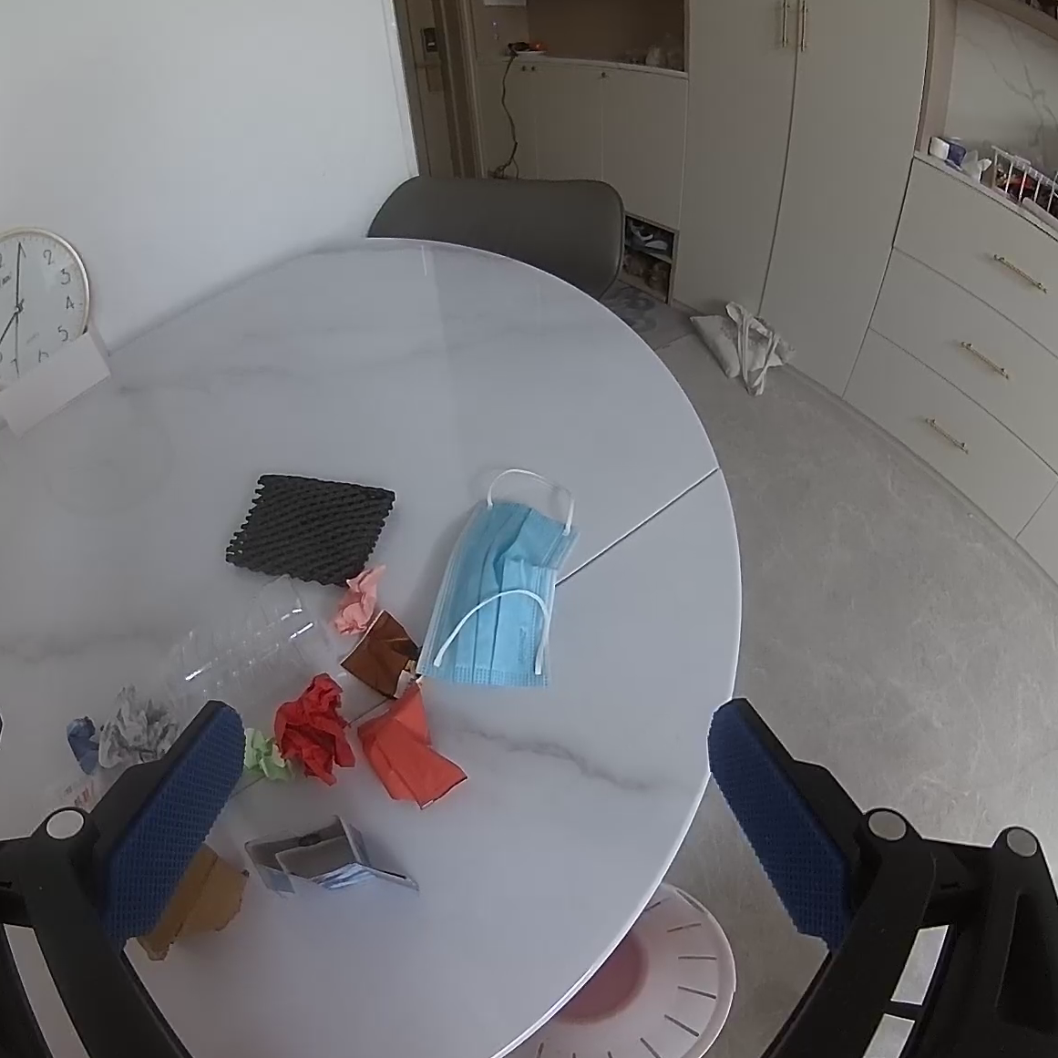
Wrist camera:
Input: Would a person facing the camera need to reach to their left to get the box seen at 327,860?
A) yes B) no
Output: B)
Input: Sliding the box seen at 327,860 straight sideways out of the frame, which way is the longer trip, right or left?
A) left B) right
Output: B)
